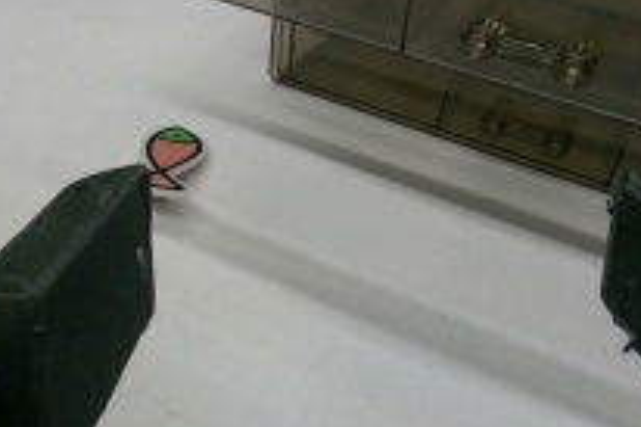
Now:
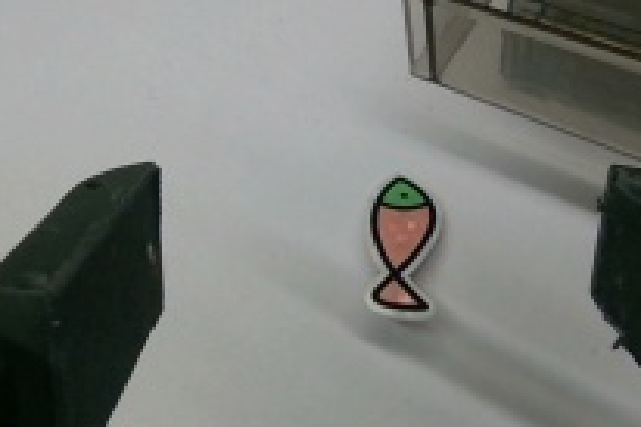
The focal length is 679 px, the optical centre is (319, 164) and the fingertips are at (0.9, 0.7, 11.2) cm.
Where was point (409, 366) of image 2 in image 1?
[173, 243]
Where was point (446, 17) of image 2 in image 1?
out of view
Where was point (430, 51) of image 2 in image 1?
out of view
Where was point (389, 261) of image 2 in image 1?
[158, 169]
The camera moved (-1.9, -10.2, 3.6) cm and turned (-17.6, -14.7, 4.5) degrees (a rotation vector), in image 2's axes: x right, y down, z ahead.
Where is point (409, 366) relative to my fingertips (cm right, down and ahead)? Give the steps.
In image 1: (173, 243)
Lens distortion: small
Without the rotation = (173, 243) rotated by (17.6, 14.7, -4.5) degrees = (348, 36)
Disparity in y = 36 - 366 = -330 px
Pixels from centre = 36 - 164 = -128 px
Depth = (focal length * move down - pixels from centre * move ahead) / disparity = (679 * (-10.2) - (-128) * 3.6) / (-330) = (-6925.8 - (-460.8)) / (-330) = -6465 / (-330) = 19.6 cm
Right of the camera = (x - centre x) * depth / focal length = (409 - 319) * 19.6 / 679 = 2.6 cm
Down from the camera = (y - centre y) * depth / focal length = (366 - 164) * 19.6 / 679 = 5.8 cm
Offset = (right, down, depth) - fingertips = (2.6, 5.8, 19.6) - (0.9, 0.7, 11.2) = (1.7, 5.1, 8.4) cm
Is that point where the fingertips would close? no
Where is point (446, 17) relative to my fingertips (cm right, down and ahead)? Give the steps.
In image 1: out of view, so can't triangulate
Estimated depth ~ 14.3 cm
Right of the camera = (x - centre x) * depth / focal length = (446 - 319) * 14.3 / 679 = 2.7 cm
Down from the camera = (y - centre y) * depth / focal length = (17 - 164) * 14.3 / 679 = -3.1 cm
Offset = (right, down, depth) - fingertips = (2.7, -3.1, 14.3) - (0.9, 0.7, 11.2) = (1.8, -3.8, 3.1) cm
Is that point where the fingertips would close? no
